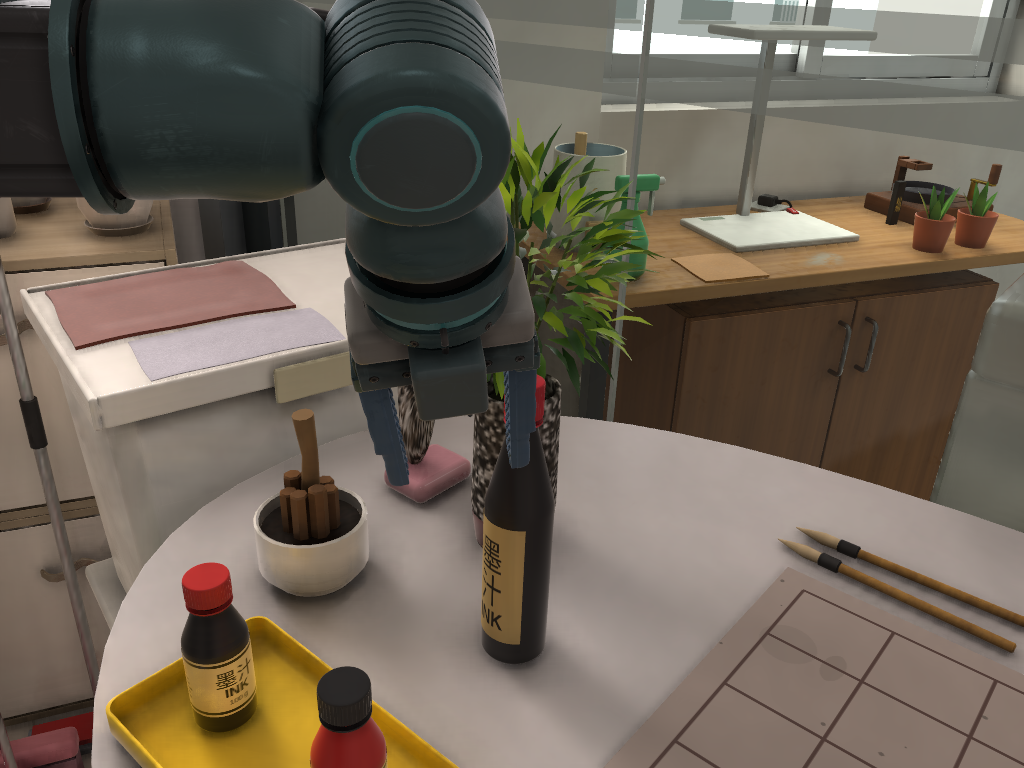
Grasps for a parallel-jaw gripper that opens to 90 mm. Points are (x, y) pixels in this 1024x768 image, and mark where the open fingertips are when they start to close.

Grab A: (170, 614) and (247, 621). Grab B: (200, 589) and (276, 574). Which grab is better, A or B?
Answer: A

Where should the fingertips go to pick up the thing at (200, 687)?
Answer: [[170, 626], [251, 607]]

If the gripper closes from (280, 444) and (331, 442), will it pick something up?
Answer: Yes

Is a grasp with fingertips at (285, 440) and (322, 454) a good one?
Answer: Yes

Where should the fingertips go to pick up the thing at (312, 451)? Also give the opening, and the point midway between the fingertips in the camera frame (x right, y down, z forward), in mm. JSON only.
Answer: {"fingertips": [[281, 451], [329, 446]], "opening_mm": 39, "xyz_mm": [-170, 54, 704]}

